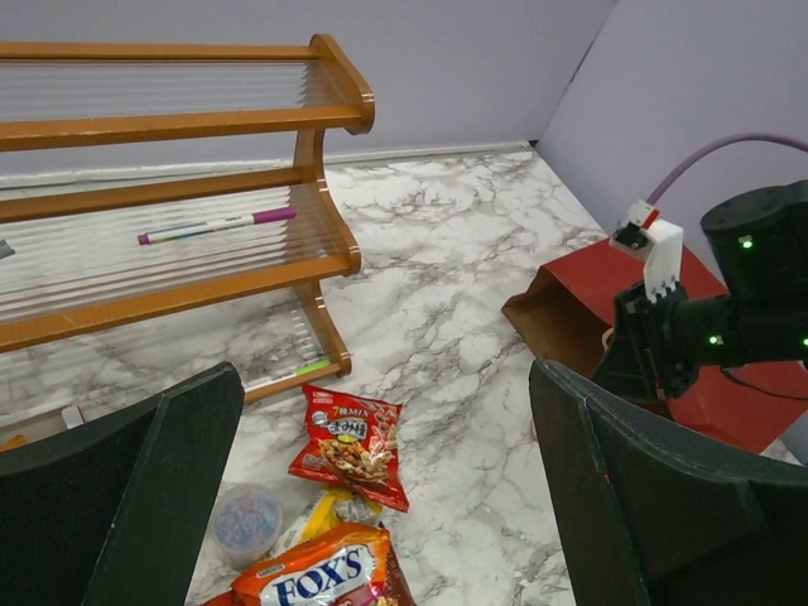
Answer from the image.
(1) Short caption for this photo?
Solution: Robot workspace with snacks and a wooden rack
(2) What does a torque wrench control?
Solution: How tightly a fastener is turned
(3) Looking at the gripper, is the red packet at (347, 447) off to its left or its right?
Solution: left
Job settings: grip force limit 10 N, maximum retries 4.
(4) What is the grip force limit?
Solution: The grip force limit is 10 N.
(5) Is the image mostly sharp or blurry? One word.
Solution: Sharp
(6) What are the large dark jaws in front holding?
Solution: They are open and don't appear to be holding anything.
